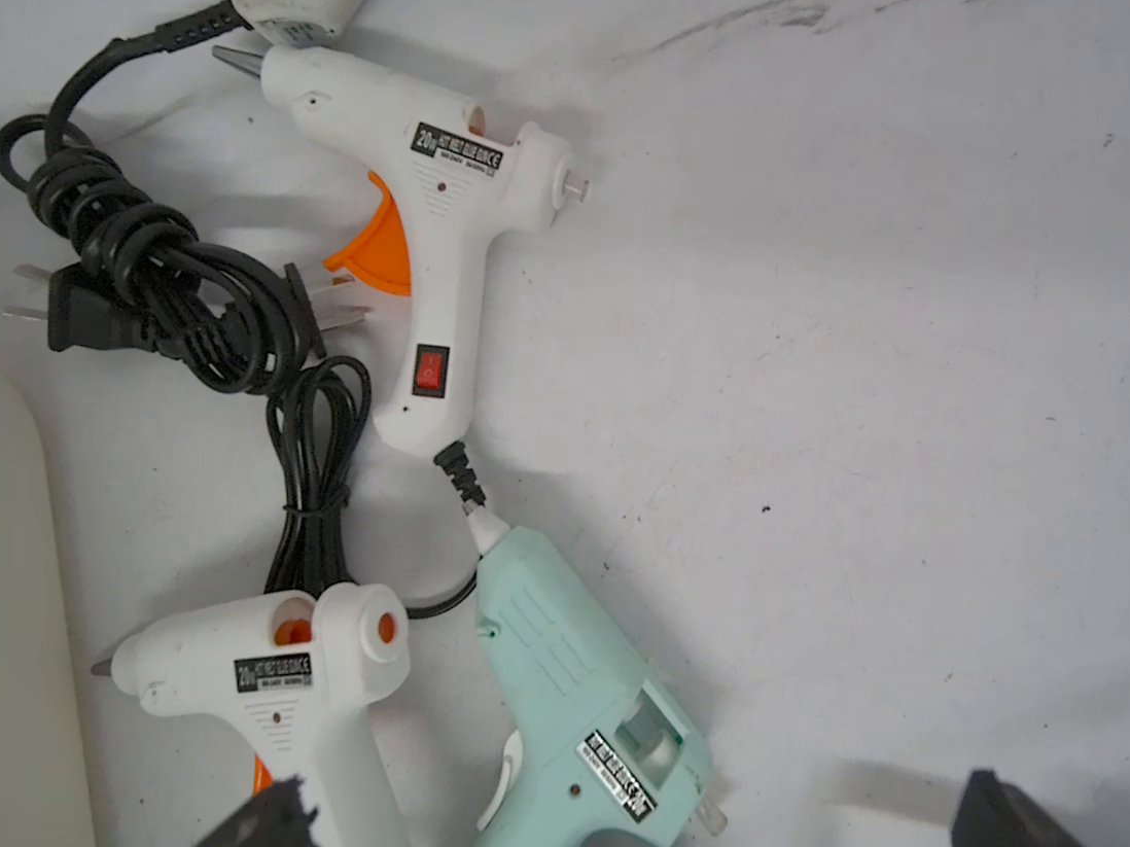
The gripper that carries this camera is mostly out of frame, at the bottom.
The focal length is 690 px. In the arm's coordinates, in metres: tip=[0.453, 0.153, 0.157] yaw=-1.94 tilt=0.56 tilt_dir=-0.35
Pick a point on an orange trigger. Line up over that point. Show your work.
Orange trigger: at (375, 253)
Spot straight below the gripper: (652, 634)
Error right in the image ≈ -0.091 m
Error up in the image ≈ 0.117 m
Image right, in the arm's axes = (cos(yaw), sin(yaw)) = (cos(-1.94), sin(-1.94)) = (-0.361, -0.933)
Image up, in the arm's axes = (-sin(yaw), cos(yaw)) = (0.933, -0.361)
Move = error right · image right + error up · image up = -0.091 · (-0.361, -0.933) + 0.117 · (0.933, -0.361) = (0.142, 0.043) m
New position = tip + move = (0.453, 0.153) + (0.142, 0.043) = (0.595, 0.196) m
Distance to move = √(0.142² + 0.043²) = 0.148 m
Already lined up (within 0.02 m)? 0.148 ≥ 0.02, so no
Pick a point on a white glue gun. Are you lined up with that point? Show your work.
White glue gun: at (464, 188)
Spot straight below the gripper: (652, 634)
Error right in the image ≈ -0.060 m
Error up in the image ≈ 0.133 m
Image right, in the arm's axes = (cos(yaw), sin(yaw)) = (cos(-1.94), sin(-1.94)) = (-0.361, -0.933)
Image up, in the arm's axes = (-sin(yaw), cos(yaw)) = (0.933, -0.361)
Move = error right · image right + error up · image up = -0.060 · (-0.361, -0.933) + 0.133 · (0.933, -0.361) = (0.146, 0.008) m
New position = tip + move = (0.453, 0.153) + (0.146, 0.008) = (0.599, 0.161) m
Distance to move = √(0.146² + 0.008²) = 0.146 m
Lined up (within 0.02 m)? 0.146 ≥ 0.02, so no
